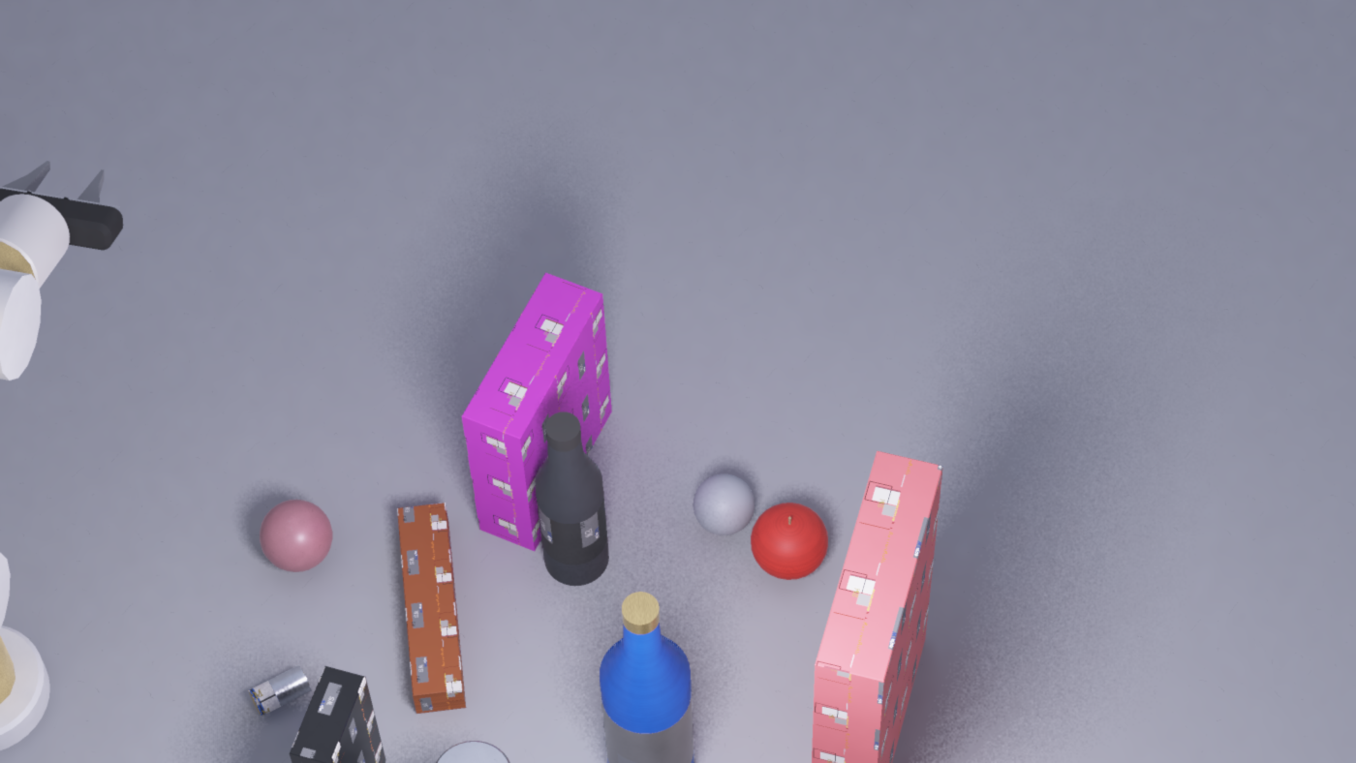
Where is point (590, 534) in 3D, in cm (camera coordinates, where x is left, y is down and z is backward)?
(7.8, 13.6, -267.0)

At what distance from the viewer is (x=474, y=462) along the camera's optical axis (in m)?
2.666

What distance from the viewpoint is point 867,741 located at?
95.93 inches

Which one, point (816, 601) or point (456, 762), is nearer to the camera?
point (456, 762)

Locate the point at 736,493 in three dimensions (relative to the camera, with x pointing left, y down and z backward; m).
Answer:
(-0.054, 0.102, -2.727)

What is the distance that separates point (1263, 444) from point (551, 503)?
2.254 feet

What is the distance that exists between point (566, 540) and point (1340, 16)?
1024 mm

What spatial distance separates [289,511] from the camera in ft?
8.903

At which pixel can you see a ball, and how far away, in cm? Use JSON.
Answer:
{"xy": [295, 535], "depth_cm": 270.4}

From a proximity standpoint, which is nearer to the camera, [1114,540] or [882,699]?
[882,699]

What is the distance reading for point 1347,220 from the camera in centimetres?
294.1

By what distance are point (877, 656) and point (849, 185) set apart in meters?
0.749

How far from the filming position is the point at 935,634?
2706 millimetres

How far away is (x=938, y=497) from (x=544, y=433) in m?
0.386

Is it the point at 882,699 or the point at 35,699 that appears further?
the point at 35,699

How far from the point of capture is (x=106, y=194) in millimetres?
2992

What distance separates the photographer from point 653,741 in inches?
98.71

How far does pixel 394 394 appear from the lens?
2.857 metres
